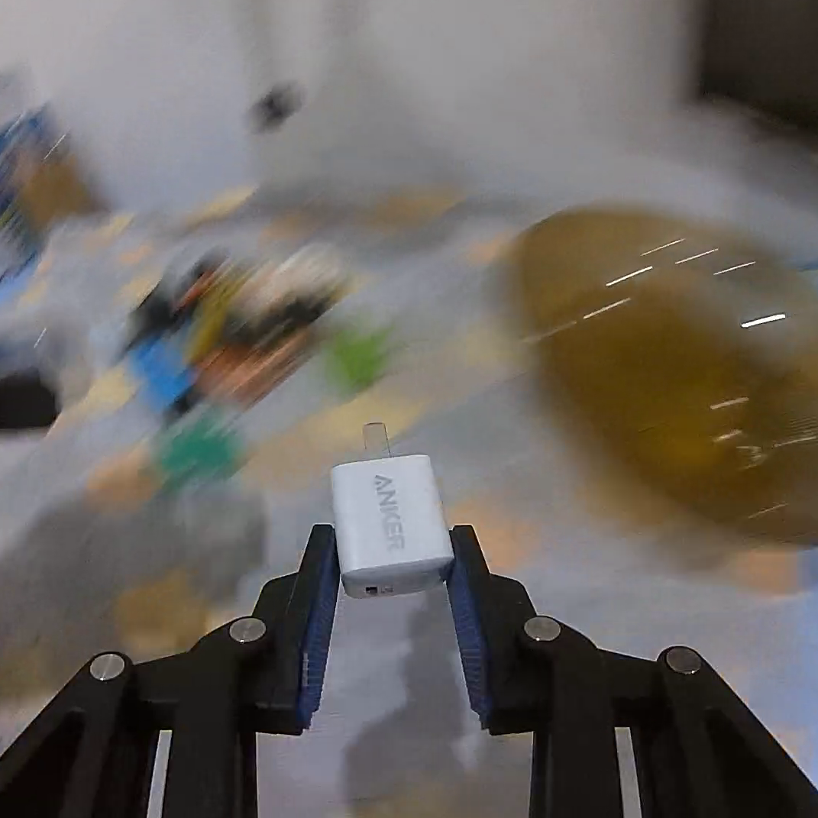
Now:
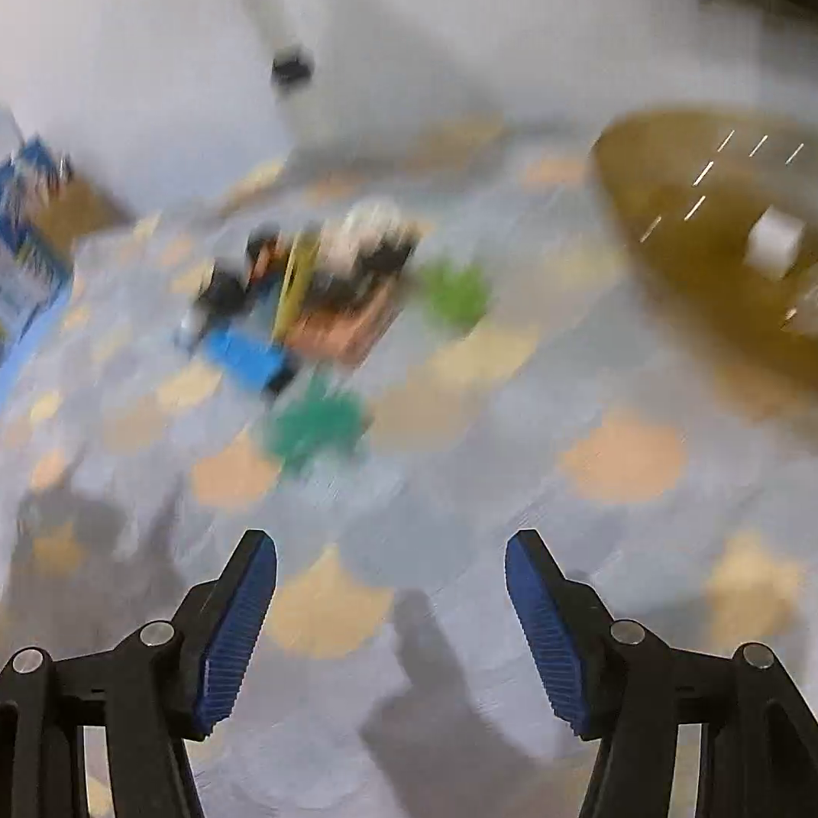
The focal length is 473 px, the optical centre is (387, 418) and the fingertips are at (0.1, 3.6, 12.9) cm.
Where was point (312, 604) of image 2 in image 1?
[159, 610]
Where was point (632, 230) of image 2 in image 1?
[540, 322]
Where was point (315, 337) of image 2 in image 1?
[221, 371]
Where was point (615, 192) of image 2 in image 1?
[533, 283]
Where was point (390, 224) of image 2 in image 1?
[318, 279]
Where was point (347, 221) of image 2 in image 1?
[283, 266]
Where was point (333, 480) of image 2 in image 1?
[202, 507]
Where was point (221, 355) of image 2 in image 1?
[141, 368]
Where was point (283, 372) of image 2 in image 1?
[186, 397]
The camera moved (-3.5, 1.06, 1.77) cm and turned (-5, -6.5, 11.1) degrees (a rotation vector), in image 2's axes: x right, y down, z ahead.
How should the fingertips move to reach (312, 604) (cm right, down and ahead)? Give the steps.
Same point in image 1: (159, 610)
Lens distortion: too large to triangulate
Depth by eye ≈ 19.1 cm
Right of the camera ≈ -3.2 cm
Down from the camera ≈ 8.0 cm
Offset = (right, down, depth) − fingertips = (-3.2, 8.0, 19.1) − (0.1, 3.6, 12.9) = (-3.3, 4.4, 6.2) cm
Would the fingertips close on that exact spot? no
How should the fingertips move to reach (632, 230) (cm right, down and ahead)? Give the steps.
Same point in image 1: (540, 322)
Lens distortion: too large to triangulate
Depth by eye ≈ 17.7 cm
Right of the camera ≈ 10.8 cm
Down from the camera ≈ -8.3 cm
Offset = (right, down, depth) − fingertips = (10.8, -8.3, 17.7) − (0.1, 3.6, 12.9) = (10.7, -11.9, 4.8) cm
Would the fingertips close on that exact spot? no
